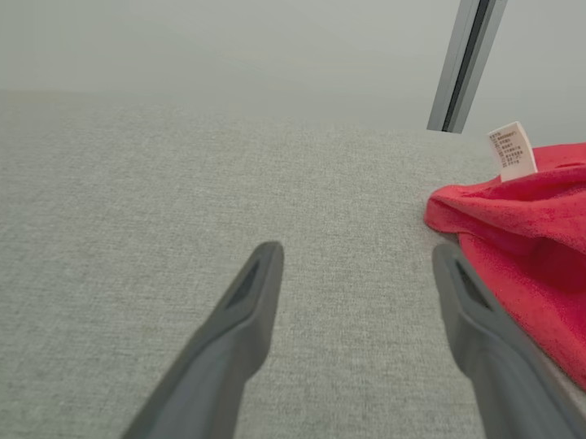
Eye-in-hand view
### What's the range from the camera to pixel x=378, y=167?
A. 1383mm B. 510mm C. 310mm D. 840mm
C

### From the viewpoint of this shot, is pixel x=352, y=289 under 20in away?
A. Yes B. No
A

